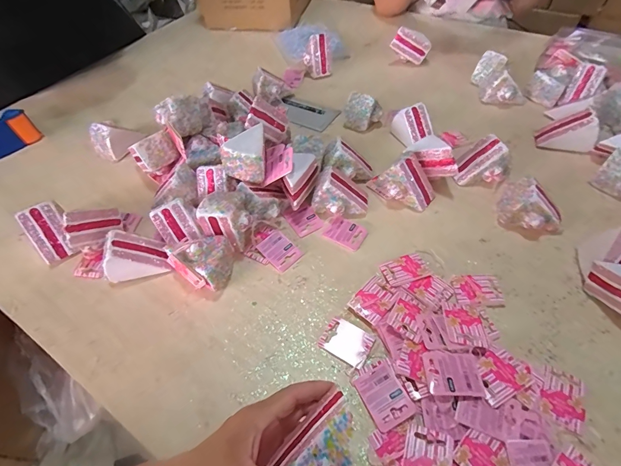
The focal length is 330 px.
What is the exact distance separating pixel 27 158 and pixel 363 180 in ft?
2.360

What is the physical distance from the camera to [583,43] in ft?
2.954

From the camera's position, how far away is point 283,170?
0.506 m

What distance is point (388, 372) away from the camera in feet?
1.282

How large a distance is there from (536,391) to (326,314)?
0.819 ft

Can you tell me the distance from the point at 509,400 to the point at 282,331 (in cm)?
27.0

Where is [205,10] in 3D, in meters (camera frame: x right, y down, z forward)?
(-0.327, -0.692, 1.038)

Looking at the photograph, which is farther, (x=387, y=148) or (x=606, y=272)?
(x=387, y=148)

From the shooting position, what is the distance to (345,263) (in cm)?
49.7

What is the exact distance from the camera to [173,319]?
0.457 meters

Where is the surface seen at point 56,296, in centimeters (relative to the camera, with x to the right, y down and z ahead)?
(-37.9, 9.5, 49.8)

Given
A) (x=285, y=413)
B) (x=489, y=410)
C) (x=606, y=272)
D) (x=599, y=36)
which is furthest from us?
(x=599, y=36)

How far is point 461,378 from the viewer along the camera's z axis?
370mm

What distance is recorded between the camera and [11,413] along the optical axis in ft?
2.824

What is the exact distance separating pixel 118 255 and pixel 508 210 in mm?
575

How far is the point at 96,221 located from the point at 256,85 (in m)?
0.440

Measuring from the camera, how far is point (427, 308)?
43.6 centimetres

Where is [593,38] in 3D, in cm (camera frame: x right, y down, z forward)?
(79.1, -54.3, 93.4)

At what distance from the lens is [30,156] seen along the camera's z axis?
724 millimetres

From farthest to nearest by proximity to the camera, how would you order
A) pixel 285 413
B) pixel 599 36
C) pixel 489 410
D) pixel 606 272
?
1. pixel 599 36
2. pixel 606 272
3. pixel 489 410
4. pixel 285 413

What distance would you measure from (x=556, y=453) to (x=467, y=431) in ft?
0.283

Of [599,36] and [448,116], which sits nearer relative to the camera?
[448,116]

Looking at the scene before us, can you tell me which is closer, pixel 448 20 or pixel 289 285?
pixel 289 285
